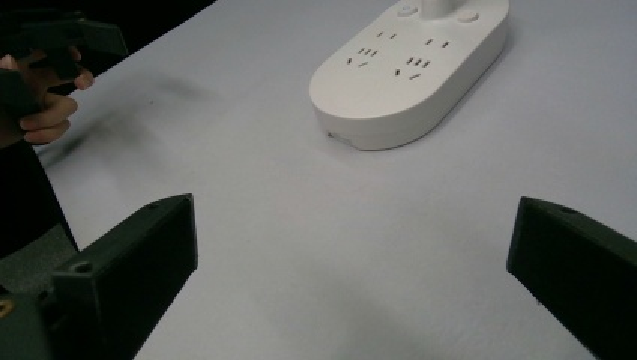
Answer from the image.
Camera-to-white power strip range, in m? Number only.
0.218
